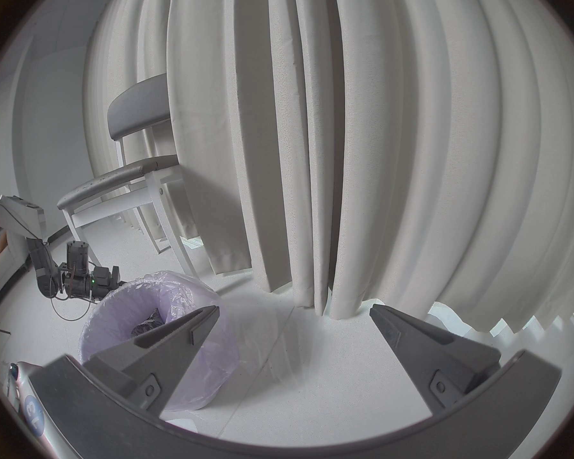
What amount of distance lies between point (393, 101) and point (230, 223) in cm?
49.5

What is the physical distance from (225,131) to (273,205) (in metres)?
0.236

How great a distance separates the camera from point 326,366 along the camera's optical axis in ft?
1.037

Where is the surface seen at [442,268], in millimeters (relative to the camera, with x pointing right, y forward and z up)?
(304, 244, -79)

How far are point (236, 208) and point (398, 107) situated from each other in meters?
0.456

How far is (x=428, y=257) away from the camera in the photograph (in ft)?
0.835

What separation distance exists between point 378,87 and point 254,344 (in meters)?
0.572

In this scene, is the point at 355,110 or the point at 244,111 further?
the point at 244,111

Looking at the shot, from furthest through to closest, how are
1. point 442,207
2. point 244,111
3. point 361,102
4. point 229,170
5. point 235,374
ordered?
point 229,170, point 235,374, point 244,111, point 442,207, point 361,102

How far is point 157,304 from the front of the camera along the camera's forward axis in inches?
11.08

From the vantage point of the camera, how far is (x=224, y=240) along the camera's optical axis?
1.740ft

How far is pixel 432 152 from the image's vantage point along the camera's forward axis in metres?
0.200

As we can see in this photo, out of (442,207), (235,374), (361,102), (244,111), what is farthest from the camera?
(235,374)

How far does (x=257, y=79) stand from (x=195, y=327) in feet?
1.226

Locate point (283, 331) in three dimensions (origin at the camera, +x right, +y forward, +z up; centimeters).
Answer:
(-1.1, 40.9, -27.5)

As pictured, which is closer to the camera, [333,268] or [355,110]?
[355,110]

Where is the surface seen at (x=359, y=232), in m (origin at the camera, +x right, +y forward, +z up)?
(0.122, 0.262, -0.005)

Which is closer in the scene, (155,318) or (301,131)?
(301,131)

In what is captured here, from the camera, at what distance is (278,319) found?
441mm

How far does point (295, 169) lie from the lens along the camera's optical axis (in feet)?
0.854

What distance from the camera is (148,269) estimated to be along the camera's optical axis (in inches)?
25.60

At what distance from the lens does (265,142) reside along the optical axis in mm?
308

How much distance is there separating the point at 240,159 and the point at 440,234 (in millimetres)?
407
